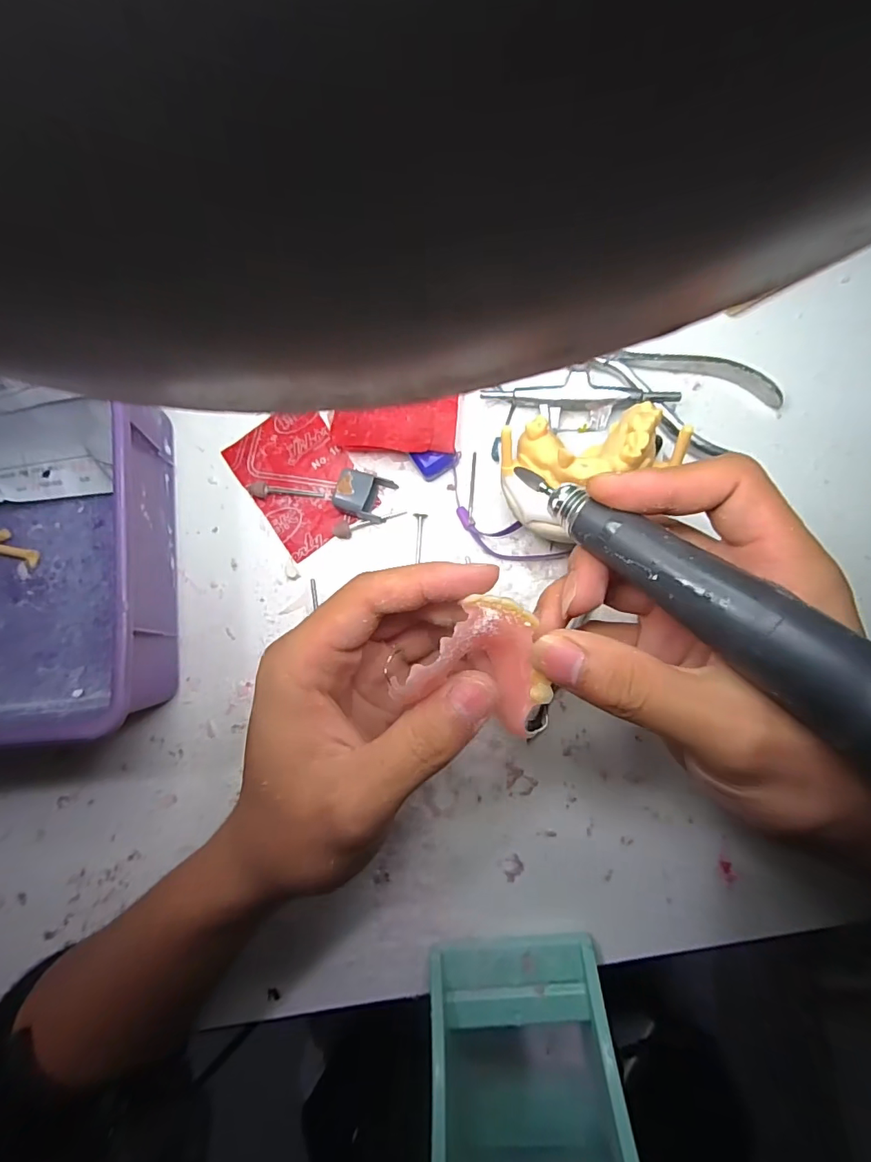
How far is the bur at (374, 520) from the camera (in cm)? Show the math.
Edge pixels: (338, 538), (406, 511)
Physical size ≈ 4.1 cm
Size in pixels = sqrt((406 - 338)^2 + (538 - 511)^2) = 73 px
Focal length ≈ 500 px
Depth = focal length * physical size / size in pixels = 500 * 4.1 / 73 = 28.1 cm
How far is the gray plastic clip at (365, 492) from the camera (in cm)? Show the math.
Edge pixels: (330, 496), (384, 519)
Physical size ≈ 3.2 cm
Size in pixels = sqrt((384 - 330)^2 + (519 - 496)^2) = 59 px
Depth = focal length * physical size / size in pixels = 500 * 3.2 / 59 = 27.1 cm
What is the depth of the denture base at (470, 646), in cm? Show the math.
Edge pixels: (413, 664), (550, 702)
Physical size ≈ 4.7 cm
Size in pixels = sqrt((550 - 413)^2 + (702 - 664)^2) = 142 px
Depth = focal length * physical size / size in pixels = 500 * 4.7 / 142 = 16.5 cm
